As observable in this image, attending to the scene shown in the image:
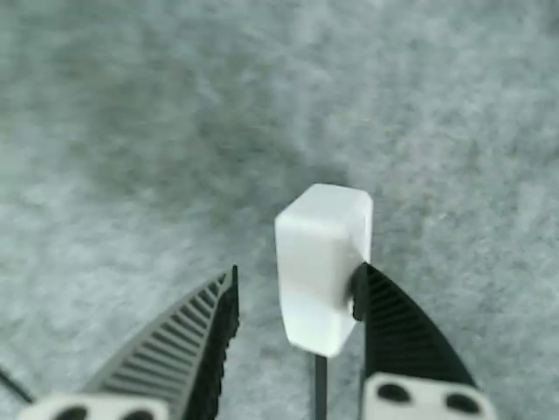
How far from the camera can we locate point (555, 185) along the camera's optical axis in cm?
13.4

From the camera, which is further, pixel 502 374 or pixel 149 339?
pixel 502 374

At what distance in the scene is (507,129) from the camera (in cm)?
12.8

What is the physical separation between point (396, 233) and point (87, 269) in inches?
4.53

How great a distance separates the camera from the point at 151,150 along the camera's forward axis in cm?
13.2

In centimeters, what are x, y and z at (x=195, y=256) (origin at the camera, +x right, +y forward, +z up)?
(-3.1, 14.6, -1.7)

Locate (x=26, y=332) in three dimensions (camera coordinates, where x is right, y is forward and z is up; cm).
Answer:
(-10.2, 16.0, -4.9)

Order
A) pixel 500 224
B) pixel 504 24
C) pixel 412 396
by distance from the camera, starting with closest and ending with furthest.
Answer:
1. pixel 412 396
2. pixel 504 24
3. pixel 500 224

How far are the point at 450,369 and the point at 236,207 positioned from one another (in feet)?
0.273

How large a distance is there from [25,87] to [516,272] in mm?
181

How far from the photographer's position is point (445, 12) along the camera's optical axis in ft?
0.379

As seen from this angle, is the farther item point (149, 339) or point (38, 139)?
point (38, 139)

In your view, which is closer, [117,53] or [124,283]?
[117,53]

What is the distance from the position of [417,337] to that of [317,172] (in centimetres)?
6.3

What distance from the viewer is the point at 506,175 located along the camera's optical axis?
133mm

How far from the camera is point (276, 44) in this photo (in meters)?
0.119

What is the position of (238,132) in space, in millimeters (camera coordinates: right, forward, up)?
(-13, 129, 26)

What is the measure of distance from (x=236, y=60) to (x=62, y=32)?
5.3 cm

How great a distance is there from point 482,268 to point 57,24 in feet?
0.537

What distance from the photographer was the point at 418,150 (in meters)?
0.131

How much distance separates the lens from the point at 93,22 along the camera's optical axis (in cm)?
11.8

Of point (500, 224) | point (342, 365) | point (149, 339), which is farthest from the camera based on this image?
point (342, 365)

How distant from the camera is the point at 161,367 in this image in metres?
0.084
